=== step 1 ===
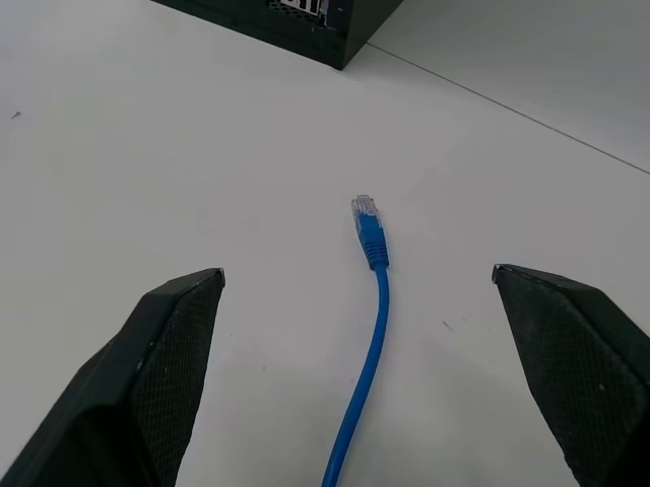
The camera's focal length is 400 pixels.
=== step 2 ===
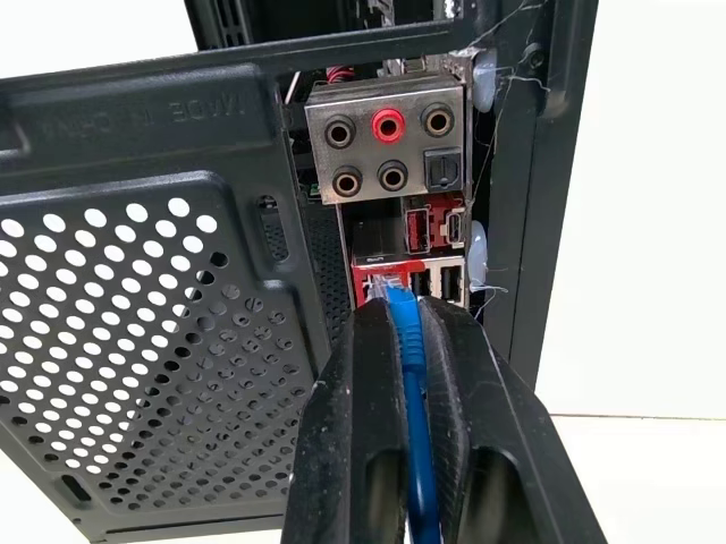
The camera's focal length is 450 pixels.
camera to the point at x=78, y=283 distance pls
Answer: 0.12 m.
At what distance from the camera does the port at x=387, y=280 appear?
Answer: 0.12 m.
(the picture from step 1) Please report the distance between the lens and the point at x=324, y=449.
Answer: 0.14 m.
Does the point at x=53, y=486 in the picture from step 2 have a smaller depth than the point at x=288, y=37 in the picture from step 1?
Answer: Yes.
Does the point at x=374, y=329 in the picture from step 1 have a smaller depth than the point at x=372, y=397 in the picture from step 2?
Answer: No.
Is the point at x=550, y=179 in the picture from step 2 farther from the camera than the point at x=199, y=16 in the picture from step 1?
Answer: No.
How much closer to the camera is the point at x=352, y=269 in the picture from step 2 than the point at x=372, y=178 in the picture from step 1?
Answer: 0.10 m.
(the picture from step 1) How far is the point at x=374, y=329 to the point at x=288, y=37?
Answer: 0.23 m.
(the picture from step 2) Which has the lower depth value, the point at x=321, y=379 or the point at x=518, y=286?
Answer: The point at x=321, y=379.
